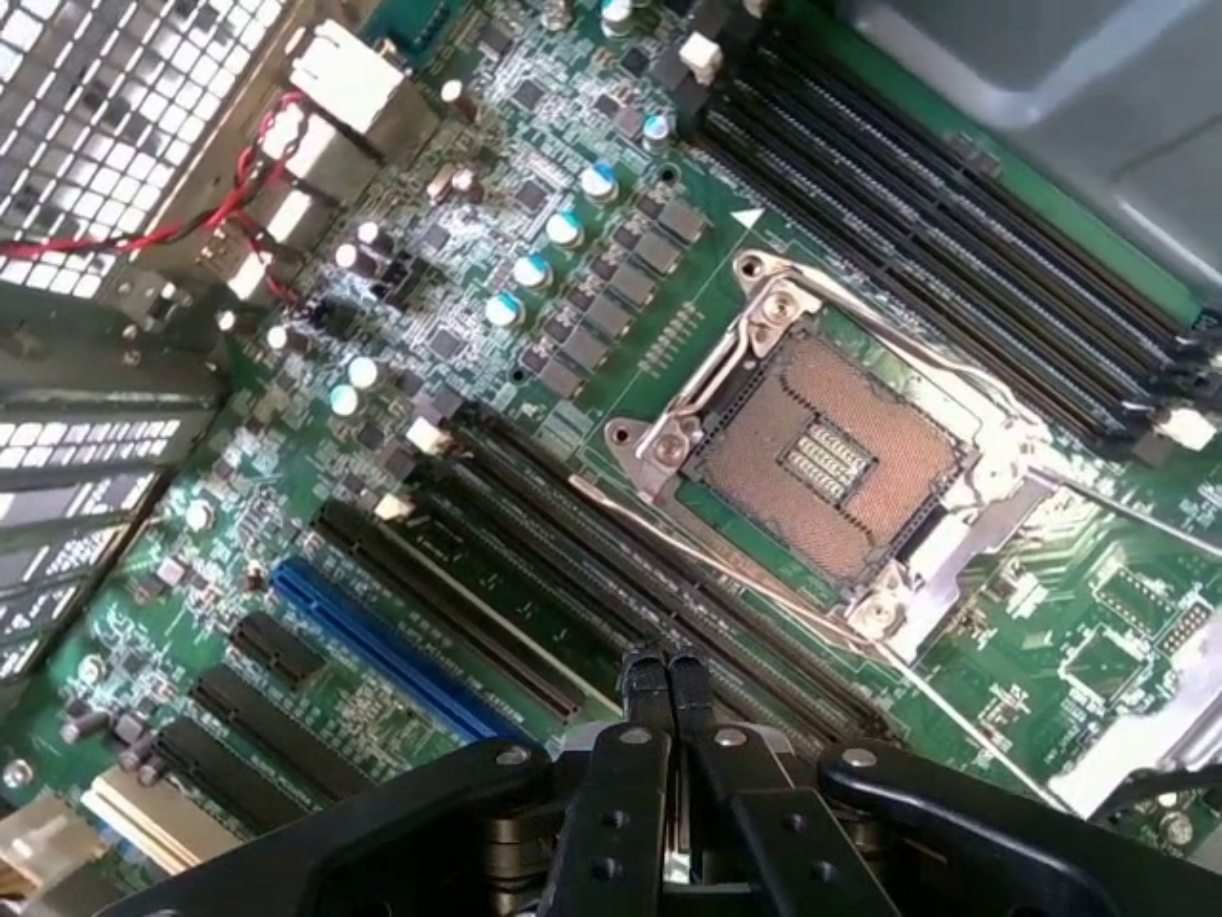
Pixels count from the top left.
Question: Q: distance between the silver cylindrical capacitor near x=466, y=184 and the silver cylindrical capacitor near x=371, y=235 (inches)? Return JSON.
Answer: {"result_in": 1.1}

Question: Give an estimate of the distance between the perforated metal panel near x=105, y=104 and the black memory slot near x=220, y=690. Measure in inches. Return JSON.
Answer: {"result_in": 5.9}

